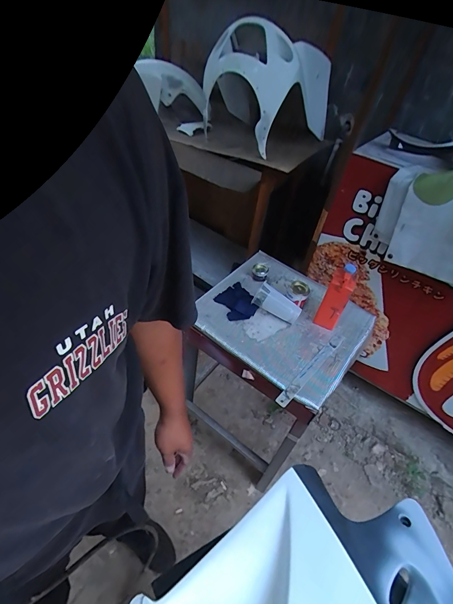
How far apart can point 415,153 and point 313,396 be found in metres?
0.847

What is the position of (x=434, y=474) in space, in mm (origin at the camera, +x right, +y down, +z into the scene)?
(898, 743, 1435)

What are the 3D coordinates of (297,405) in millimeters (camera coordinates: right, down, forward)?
(194, 283, 909)

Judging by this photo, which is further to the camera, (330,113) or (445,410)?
(330,113)

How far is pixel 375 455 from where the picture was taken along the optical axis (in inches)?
60.01

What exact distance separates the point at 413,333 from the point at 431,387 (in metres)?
0.254

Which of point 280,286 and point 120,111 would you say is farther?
point 280,286

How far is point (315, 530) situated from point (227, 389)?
1.154 meters

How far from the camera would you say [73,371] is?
9.83 inches

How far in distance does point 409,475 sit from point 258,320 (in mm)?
1034

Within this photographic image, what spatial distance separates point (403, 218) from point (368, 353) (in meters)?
0.649

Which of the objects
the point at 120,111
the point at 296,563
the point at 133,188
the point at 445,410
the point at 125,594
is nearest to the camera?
the point at 120,111

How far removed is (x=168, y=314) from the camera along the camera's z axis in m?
0.468

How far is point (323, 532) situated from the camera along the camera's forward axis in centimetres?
58.5

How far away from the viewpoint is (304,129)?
1.344 meters

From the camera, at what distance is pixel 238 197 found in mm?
1732

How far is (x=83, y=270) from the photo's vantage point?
0.767 feet

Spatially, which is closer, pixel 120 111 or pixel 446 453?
pixel 120 111

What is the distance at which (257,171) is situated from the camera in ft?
4.385

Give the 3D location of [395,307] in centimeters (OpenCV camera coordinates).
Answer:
(67.2, 2.4, 132.4)

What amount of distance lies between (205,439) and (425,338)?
1.028 meters

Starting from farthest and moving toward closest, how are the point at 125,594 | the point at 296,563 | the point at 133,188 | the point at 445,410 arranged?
the point at 445,410, the point at 125,594, the point at 296,563, the point at 133,188

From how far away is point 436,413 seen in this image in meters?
1.402
